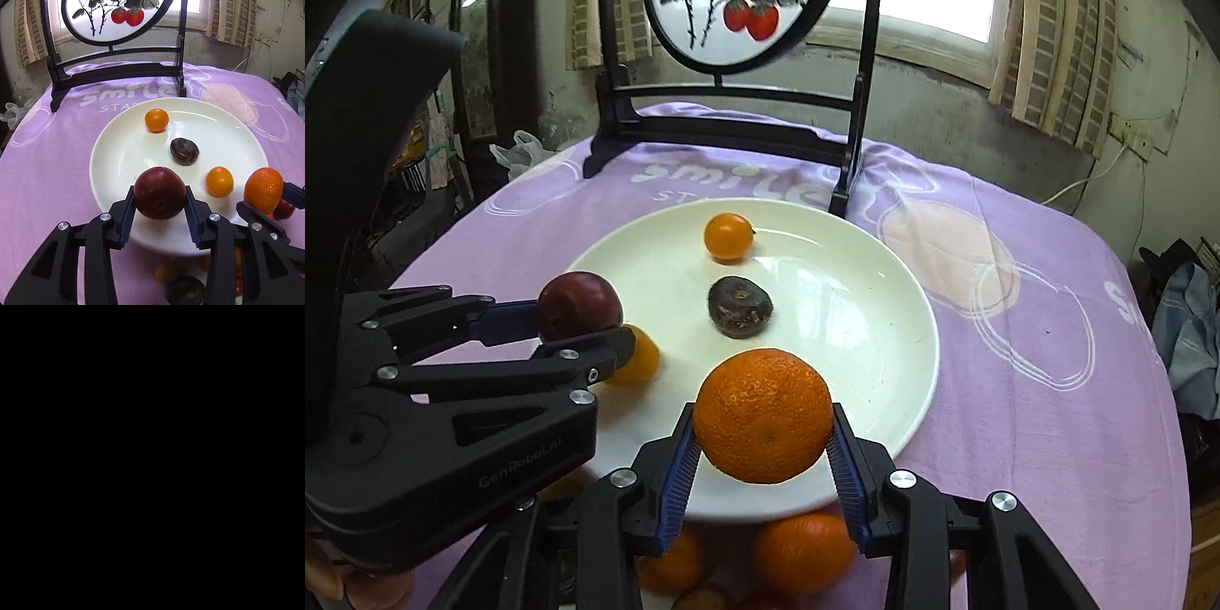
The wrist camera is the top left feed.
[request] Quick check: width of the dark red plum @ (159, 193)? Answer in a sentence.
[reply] The dark red plum @ (159, 193) measures 1.5 in across.
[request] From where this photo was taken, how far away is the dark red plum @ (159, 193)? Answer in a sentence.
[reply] The dark red plum @ (159, 193) sits 3.7 in from the camera.
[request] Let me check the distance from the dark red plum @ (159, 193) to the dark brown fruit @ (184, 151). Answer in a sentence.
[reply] Measured in 3D, the distance from the dark red plum @ (159, 193) to the dark brown fruit @ (184, 151) is 4.3 in.
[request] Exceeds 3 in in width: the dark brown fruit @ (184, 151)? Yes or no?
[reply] no
